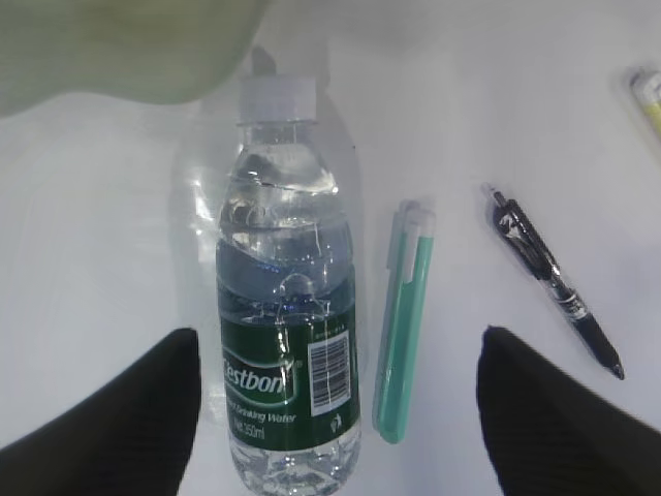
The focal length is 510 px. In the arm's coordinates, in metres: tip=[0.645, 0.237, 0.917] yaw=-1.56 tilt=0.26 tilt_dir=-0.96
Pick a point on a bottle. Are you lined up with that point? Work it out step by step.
Bottle: at (289, 342)
Spot straight below the gripper: (293, 268)
Gap right in the picture ≈ -0.001 m
Gap up in the picture ≈ -0.028 m
Picture right, in the arm's axes = (cos(yaw), sin(yaw)) = (cos(-1.56), sin(-1.56)) = (0.011, -1.000)
Picture up, in the arm's axes = (-sin(yaw), cos(yaw)) = (1.000, 0.011)
Move = gap right × picture right + gap up × picture up = -0.001 × (0.011, -1.000) + (-0.028) × (1.000, 0.011) = (-0.028, 0.001) m
Target = tip + move = (0.645, 0.237) + (-0.028, 0.001) = (0.617, 0.238) m
Length of the move = √((-0.028)² + 0.001²) = 0.028 m
Lined up (within 0.02 m)? 0.028 ≥ 0.02, so no
